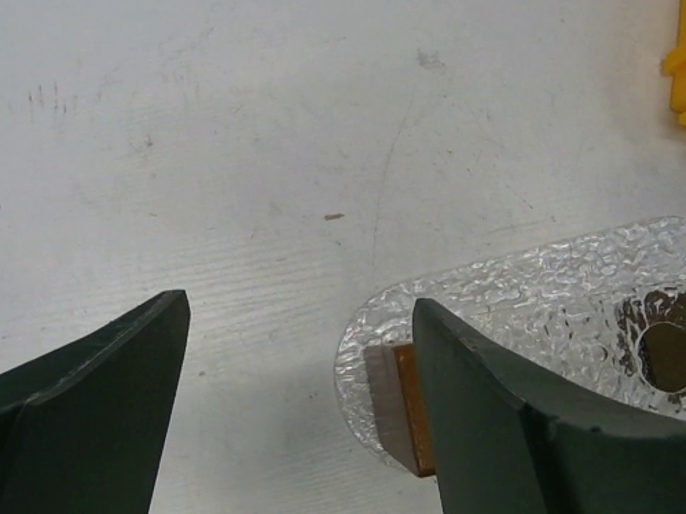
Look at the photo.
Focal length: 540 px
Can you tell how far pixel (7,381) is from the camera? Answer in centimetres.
approximately 8.3 centimeters
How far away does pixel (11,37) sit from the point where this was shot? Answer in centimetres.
approximately 32.7 centimeters
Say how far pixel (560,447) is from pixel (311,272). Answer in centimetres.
approximately 27.7 centimeters
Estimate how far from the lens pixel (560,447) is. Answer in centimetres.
approximately 6.0 centimeters
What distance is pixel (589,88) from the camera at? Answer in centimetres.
approximately 38.5 centimeters
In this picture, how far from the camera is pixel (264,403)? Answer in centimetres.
approximately 31.6 centimeters
